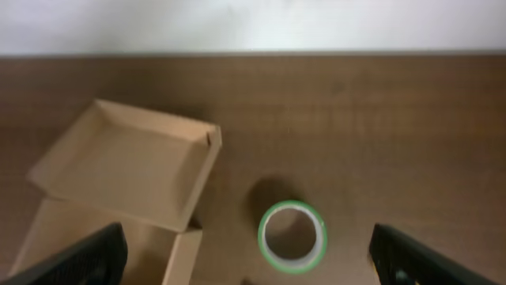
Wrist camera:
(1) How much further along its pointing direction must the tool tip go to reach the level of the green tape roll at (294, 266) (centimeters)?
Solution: 16.8 cm
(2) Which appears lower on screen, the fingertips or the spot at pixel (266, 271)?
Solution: the spot at pixel (266, 271)
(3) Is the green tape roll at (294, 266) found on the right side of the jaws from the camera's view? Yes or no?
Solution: yes
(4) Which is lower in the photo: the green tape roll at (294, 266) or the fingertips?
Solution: the green tape roll at (294, 266)
